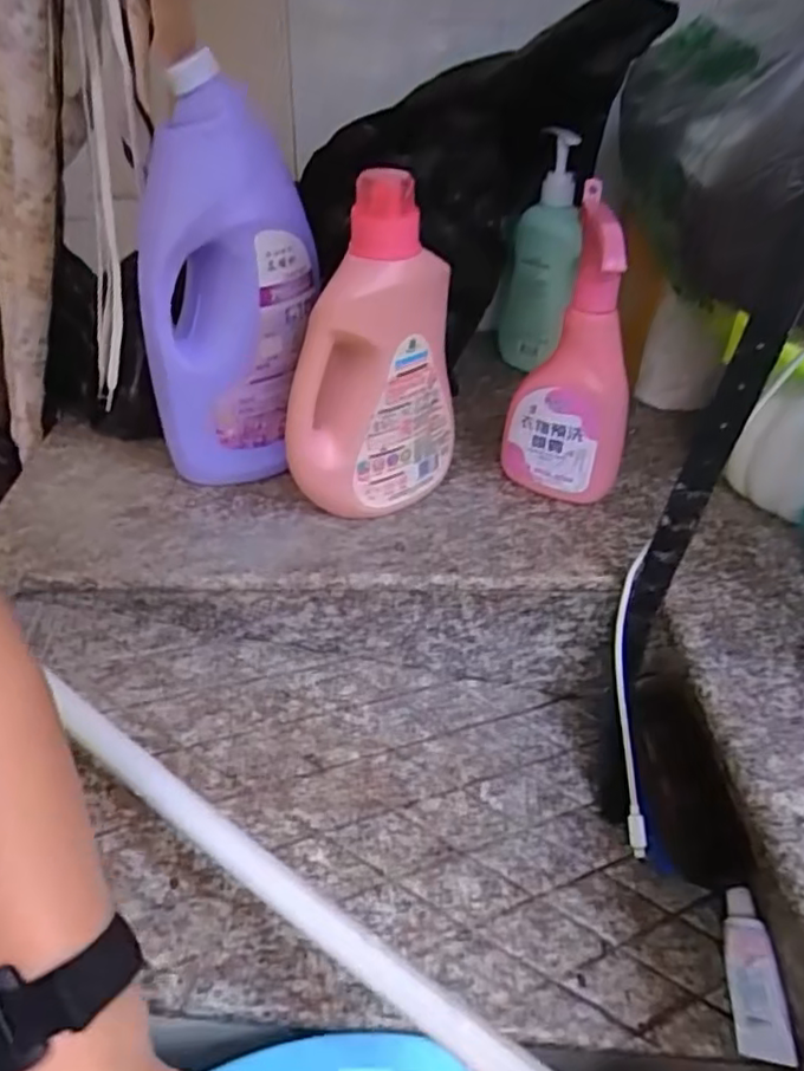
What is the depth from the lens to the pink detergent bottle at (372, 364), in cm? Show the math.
Opposite edges: (369, 170), (369, 518)
Actual span parallel to the image plane ≈ 25.0 cm
Span in pixels = 518 - 170 = 348 px
Focal length ≈ 750 px
Distance = focal length · actual span / span in pixels = 750 · 25.0 / 348 = 53.9 cm
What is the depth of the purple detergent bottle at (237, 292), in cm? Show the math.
Opposite edges: (209, 52), (209, 485)
Actual span parallel to the image plane ≈ 32.1 cm
Span in pixels = 485 - 52 = 433 px
Distance = focal length · actual span / span in pixels = 750 · 32.1 / 433 = 55.6 cm
